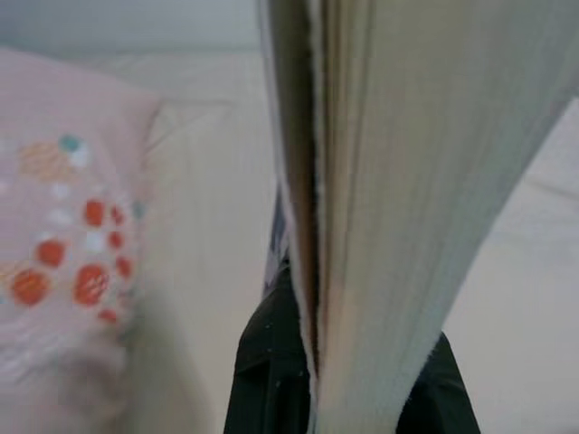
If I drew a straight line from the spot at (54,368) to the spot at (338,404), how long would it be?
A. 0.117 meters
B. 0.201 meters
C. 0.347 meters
C
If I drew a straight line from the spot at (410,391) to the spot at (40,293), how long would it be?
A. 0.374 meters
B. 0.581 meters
A
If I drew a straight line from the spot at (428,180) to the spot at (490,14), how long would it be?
0.021 meters
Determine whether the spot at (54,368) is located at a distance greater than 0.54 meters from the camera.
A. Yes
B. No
B
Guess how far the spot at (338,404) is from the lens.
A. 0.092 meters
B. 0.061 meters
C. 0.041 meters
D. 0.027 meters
B
